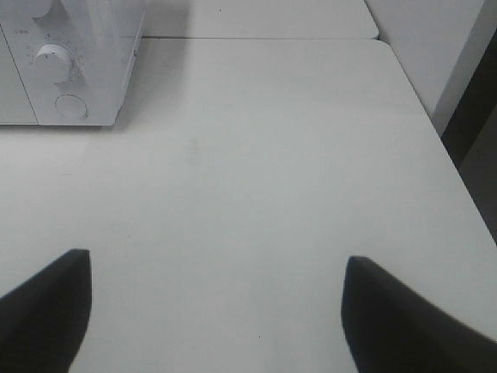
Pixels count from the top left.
Is the microwave seen at column 43, row 50 right of the gripper or left of it? Answer: left
What distance along the pointing axis separates the jaws from the microwave seen at column 43, row 50 (millimeters)? Answer: 359
in gripper-cam coordinates, is the microwave seen at column 43, row 50 an up move or a down move? Answer: up
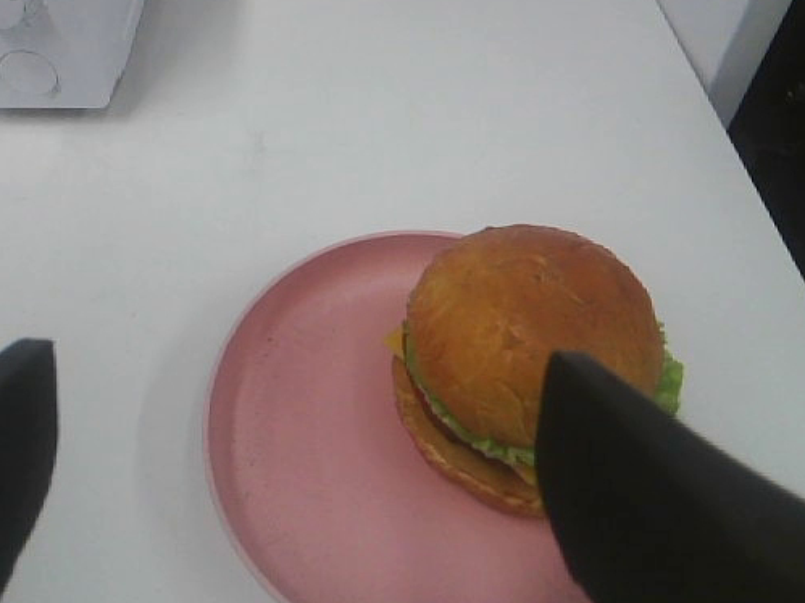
What distance along the pointing axis separates the jaws from the pink plate seen at column 308, row 455 (millimeters)? Answer: 197
in gripper-cam coordinates, is the pink plate seen at column 308, row 455 an up move or a down move? Answer: down
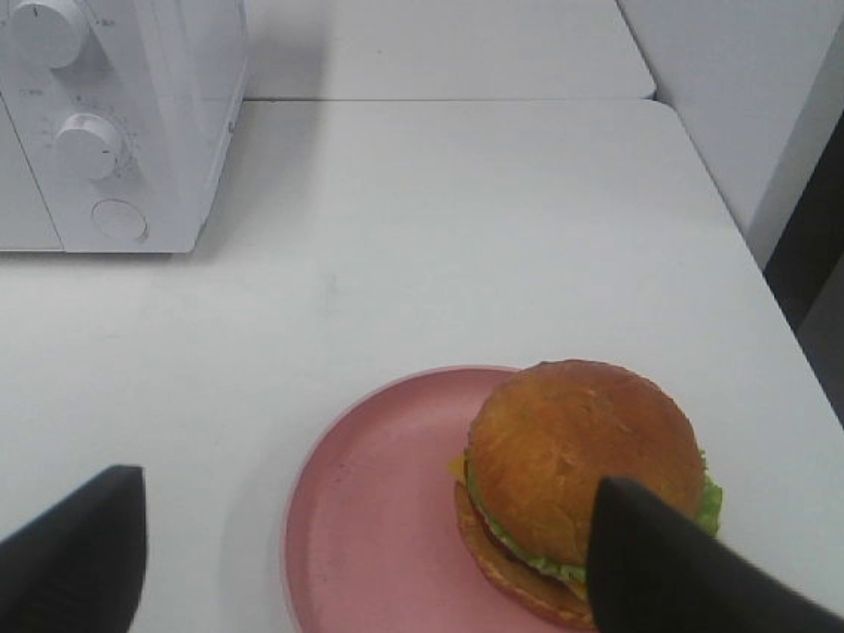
What distance along the pointing axis separates the jaws from the burger seen at column 577, row 453 (millimeters)? Answer: 160
in gripper-cam coordinates, is the pink plate seen at column 376, row 552 an up move or a down move? Answer: down
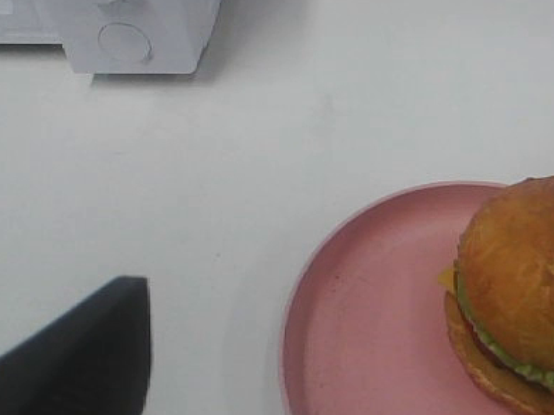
What distance along the pointing axis separates the jaws from the round pink plate seen at column 370, row 359 (millimeters)? Answer: 207
in gripper-cam coordinates, is the round pink plate seen at column 370, row 359 an up move or a down move? Answer: down
